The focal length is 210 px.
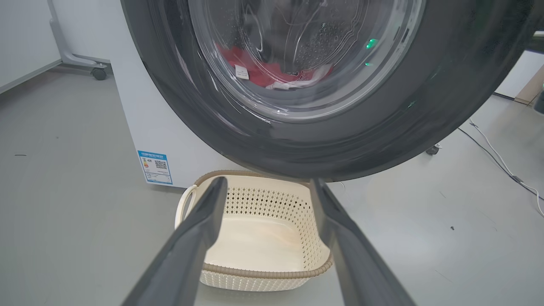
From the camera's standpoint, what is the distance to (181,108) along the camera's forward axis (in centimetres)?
31.3

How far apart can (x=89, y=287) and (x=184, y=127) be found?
31.3cm

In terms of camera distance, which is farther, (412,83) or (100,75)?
(100,75)

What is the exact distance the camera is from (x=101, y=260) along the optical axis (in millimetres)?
365

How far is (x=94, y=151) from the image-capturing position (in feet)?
1.77

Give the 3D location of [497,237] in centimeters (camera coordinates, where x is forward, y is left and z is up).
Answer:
(61.7, -70.1, -27.2)

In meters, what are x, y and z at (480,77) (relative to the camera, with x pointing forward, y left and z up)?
(0.217, -0.226, 0.080)

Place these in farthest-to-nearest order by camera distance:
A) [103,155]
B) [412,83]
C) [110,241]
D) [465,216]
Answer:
[465,216]
[103,155]
[110,241]
[412,83]

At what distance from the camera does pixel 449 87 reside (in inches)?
9.56

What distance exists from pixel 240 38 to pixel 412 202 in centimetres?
69.3

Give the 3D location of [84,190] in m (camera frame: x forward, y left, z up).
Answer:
(0.455, 0.429, -0.092)

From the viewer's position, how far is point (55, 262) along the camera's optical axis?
1.124 ft

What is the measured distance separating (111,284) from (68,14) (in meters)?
0.89

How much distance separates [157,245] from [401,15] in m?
0.57

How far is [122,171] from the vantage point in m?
0.52

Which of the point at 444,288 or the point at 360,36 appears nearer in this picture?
the point at 360,36

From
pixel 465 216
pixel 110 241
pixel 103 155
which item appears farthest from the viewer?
pixel 465 216

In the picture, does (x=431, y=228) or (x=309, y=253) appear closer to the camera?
(x=309, y=253)

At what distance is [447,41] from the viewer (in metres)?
0.24

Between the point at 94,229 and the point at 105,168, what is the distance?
17.2cm

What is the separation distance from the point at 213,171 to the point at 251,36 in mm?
253

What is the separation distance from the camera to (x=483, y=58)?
0.21m

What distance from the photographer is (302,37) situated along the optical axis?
1.085ft
